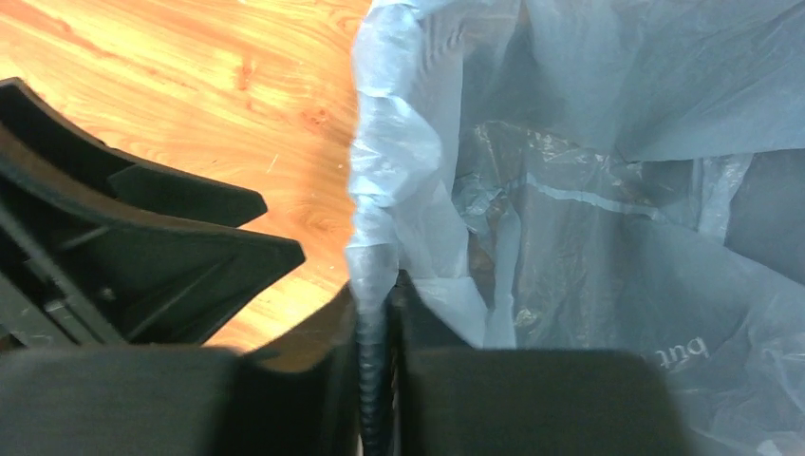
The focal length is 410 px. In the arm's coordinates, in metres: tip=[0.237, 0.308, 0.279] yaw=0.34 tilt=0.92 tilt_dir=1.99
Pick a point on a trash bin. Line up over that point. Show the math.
Trash bin: pixel (577, 185)
Spot straight below the gripper: (419, 257)
Offset right in the image ≈ 0.137 m
Offset up in the image ≈ 0.063 m
Image right, in the arm's axes = (cos(yaw), sin(yaw)) = (cos(0.34), sin(0.34)) = (0.943, 0.333)
Image up, in the arm's axes = (-sin(yaw), cos(yaw)) = (-0.333, 0.943)
Move = offset right · image right + offset up · image up = 0.137 · (0.943, 0.333) + 0.063 · (-0.333, 0.943) = (0.108, 0.105) m
New position = tip + move = (0.237, 0.308) + (0.108, 0.105) = (0.345, 0.413) m
Length of the move = √(0.108² + 0.105²) = 0.151 m
Lined up before moving (within 0.02 m)? 0.151 ≥ 0.02, so no
